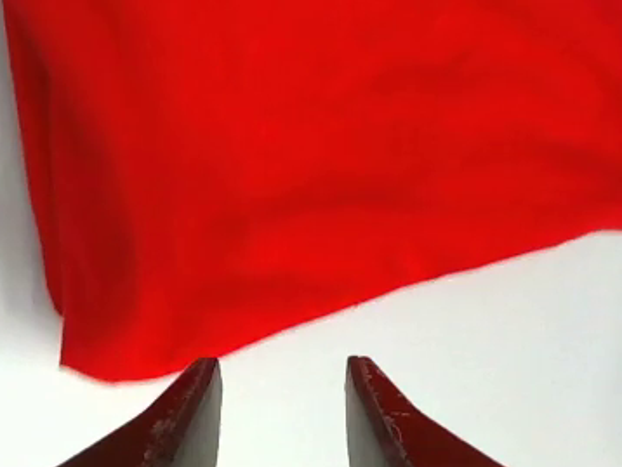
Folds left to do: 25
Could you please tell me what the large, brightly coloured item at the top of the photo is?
It is a piece of red fabric, possibly a garment.
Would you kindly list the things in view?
Red cloth, two gripper fingers, white surface
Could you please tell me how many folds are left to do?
There are 25 folds left to do.
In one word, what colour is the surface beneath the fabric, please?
White
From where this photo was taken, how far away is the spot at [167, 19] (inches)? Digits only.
6.2
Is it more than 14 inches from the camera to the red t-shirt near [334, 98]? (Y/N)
N
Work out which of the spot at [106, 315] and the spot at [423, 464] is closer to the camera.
spot at [423, 464]
